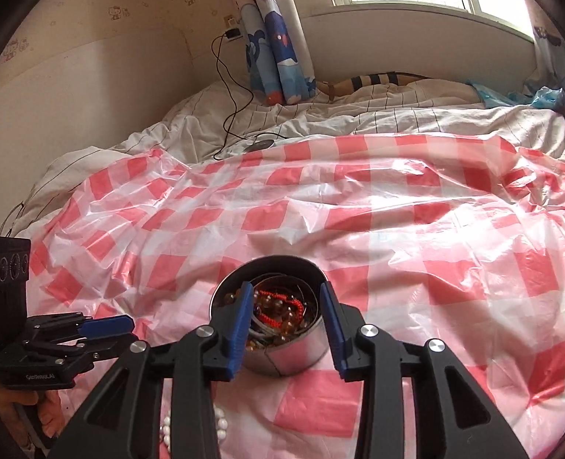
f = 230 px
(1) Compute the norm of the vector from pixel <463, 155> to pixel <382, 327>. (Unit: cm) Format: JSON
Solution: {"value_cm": 32.8}
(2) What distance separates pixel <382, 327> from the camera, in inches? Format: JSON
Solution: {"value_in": 6.1}
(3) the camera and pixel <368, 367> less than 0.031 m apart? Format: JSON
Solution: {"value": false}
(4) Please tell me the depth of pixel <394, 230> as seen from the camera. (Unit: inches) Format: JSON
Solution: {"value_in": 9.5}
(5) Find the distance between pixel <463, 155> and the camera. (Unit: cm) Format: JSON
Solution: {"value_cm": 27.7}
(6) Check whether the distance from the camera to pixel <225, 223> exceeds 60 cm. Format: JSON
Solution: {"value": false}
